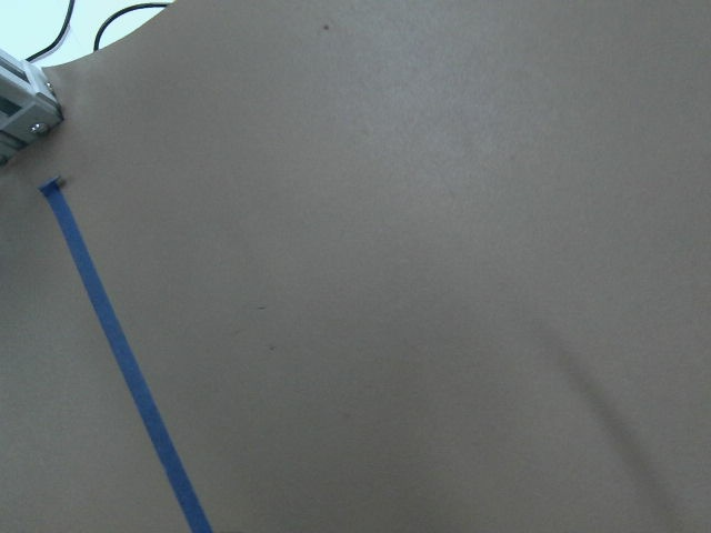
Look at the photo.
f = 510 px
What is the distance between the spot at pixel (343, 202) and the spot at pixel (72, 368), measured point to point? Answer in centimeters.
Approximately 17.3 cm.
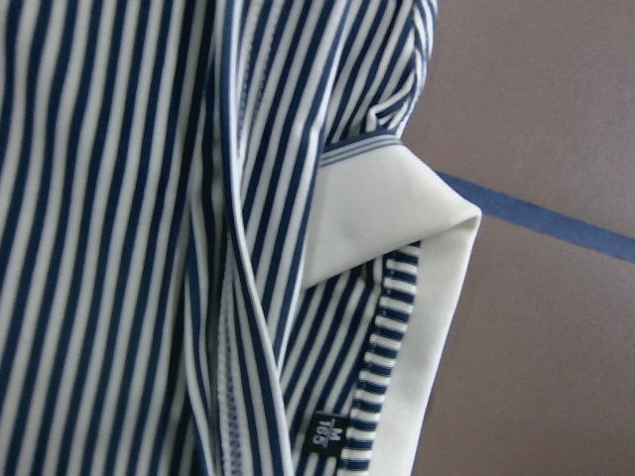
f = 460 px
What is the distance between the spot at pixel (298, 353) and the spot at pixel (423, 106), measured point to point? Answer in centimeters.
Approximately 9.7 cm.
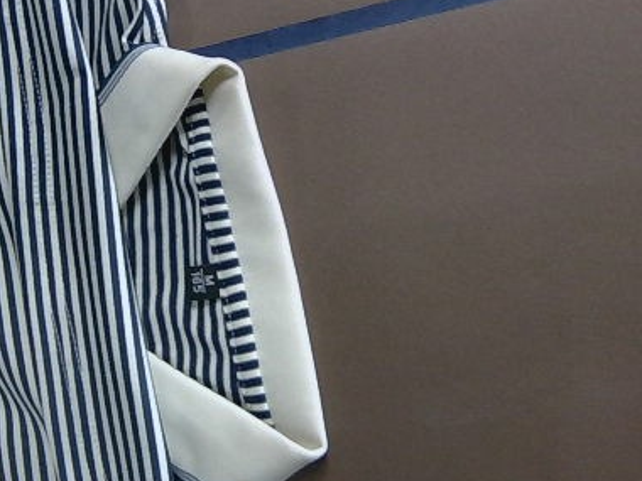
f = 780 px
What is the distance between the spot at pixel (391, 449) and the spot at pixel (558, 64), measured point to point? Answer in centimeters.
Approximately 15.8 cm.
